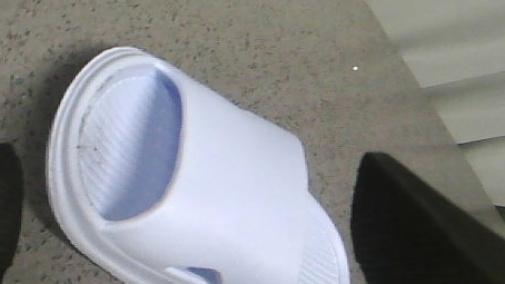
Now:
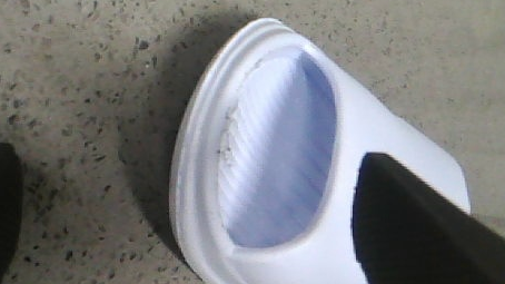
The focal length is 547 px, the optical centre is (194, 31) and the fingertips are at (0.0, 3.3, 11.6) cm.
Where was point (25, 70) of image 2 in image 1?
out of view
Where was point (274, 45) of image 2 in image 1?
[123, 64]
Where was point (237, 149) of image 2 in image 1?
[105, 149]
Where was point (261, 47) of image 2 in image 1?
[110, 67]
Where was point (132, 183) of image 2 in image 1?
[21, 190]
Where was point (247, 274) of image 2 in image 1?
[121, 244]
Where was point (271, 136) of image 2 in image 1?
[141, 139]
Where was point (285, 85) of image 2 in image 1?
[148, 98]
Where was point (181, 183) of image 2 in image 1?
[53, 176]
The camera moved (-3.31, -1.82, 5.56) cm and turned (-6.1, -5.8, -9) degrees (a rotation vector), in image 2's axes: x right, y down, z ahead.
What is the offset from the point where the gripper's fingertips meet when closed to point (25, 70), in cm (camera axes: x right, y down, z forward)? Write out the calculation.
In image 1: out of view, so can't triangulate
Depth ≈ 14.6 cm
Right of the camera = (x - centre x) × depth / focal length = (25 - 194) × 14.6 / 547 = -4.5 cm
Down from the camera = (y - centre y) × depth / focal length = (70 - 31) × 14.6 / 547 = 1.0 cm
Offset = (right, down, depth) - fingertips = (-4.5, 1.0, 14.6) - (0.0, 3.3, 11.6) = (-4.5, -2.3, 3.0) cm
Between the fingers? no
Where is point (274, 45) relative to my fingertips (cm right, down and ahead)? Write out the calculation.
In image 1: (123, 64)
Lens distortion: small
Corrected for the turn = (123, 64) rotated by (6.1, 5.8, 9) degrees = (179, -1)
Shift in x = 179 - 274 = -95 px
Pixels from centre = 179 - 194 = -15 px
Depth = (focal length × move right - pixels from centre × move ahead) / shift = (547 × (-3.31) - (-15) × 5.56) / (-95) = (-1810.57 - (-83.4)) / (-95) = -1727.17 / (-95) = 18.2 cm
Right of the camera = (x - centre x) × depth / focal length = (274 - 194) × 18.2 / 547 = 2.7 cm
Down from the camera = (y - centre y) × depth / focal length = (45 - 31) × 18.2 / 547 = 0.5 cm
Offset = (right, down, depth) - fingertips = (2.7, 0.5, 18.2) - (0.0, 3.3, 11.6) = (2.7, -2.8, 6.6) cm
Between the fingers? no
